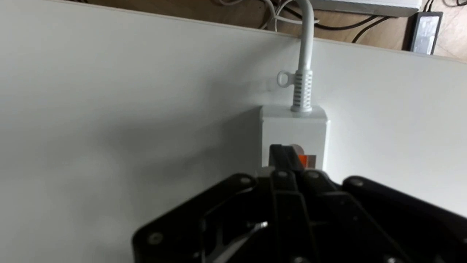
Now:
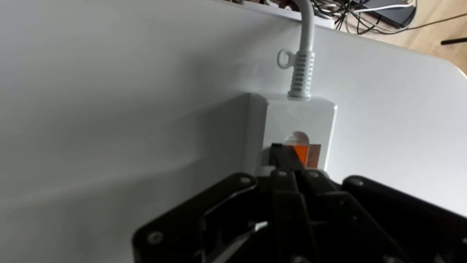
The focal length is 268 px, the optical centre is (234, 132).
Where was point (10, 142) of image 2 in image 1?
[88, 130]
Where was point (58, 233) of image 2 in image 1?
[119, 195]
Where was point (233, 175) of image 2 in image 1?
on the gripper
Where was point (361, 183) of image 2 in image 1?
on the gripper
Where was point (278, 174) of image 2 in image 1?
on the gripper
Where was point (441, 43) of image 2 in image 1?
out of view
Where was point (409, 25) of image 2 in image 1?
out of view
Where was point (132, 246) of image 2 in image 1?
on the gripper
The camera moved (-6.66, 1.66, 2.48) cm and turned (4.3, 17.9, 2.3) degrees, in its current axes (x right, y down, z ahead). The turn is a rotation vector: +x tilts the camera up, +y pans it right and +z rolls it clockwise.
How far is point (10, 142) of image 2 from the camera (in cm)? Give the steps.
In image 1: (88, 130)
Lens distortion: small
Without the rotation = (88, 130) rotated by (-4.3, -17.9, -2.3) degrees = (-49, 162)
Disparity in x = -49 - 10 = -59 px
Pixels from centre = -49 - 234 = -283 px
Depth = (focal length * move right - pixels from centre * move ahead) / disparity = (268 * (-6.66) - (-283) * 2.48) / (-59) = (-1784.88 - (-701.84)) / (-59) = -1083.04 / (-59) = 18.4 cm
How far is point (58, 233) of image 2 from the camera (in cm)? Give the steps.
In image 1: (119, 195)
Lens distortion: small
Without the rotation = (119, 195) rotated by (-4.3, -17.9, -2.3) degrees = (-1, 241)
Disparity in x = -1 - 58 = -59 px
Pixels from centre = -1 - 234 = -235 px
Depth = (focal length * move right - pixels from centre * move ahead) / disparity = (268 * (-6.66) - (-235) * 2.48) / (-59) = (-1784.88 - (-582.8)) / (-59) = -1202.08 / (-59) = 20.4 cm
